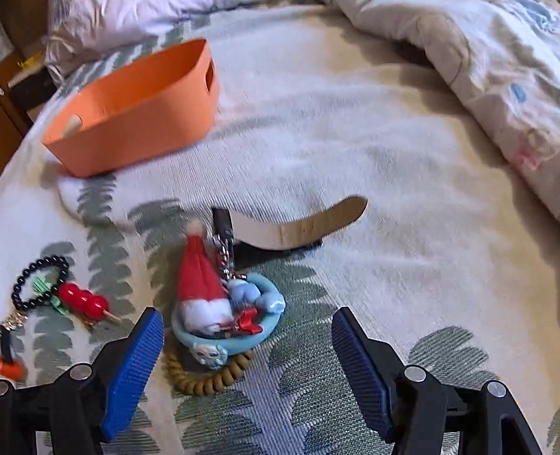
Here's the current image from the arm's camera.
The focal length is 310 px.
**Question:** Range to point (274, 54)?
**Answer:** 39.6 cm

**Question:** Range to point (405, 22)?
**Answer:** 29.9 cm

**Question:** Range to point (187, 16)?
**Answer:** 55.9 cm

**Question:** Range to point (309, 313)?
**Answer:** 16.2 cm

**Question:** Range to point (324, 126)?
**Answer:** 26.7 cm

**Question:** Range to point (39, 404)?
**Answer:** 5.4 cm

